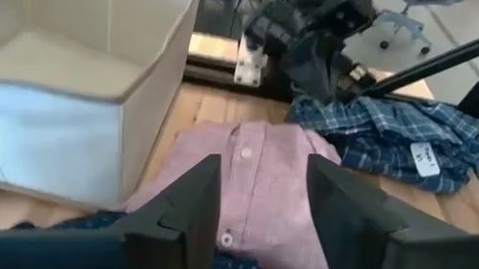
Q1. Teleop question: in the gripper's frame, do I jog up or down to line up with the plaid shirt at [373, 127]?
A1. down

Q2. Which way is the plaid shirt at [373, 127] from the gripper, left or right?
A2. right

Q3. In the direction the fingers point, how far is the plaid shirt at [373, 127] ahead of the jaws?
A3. 13.2 in

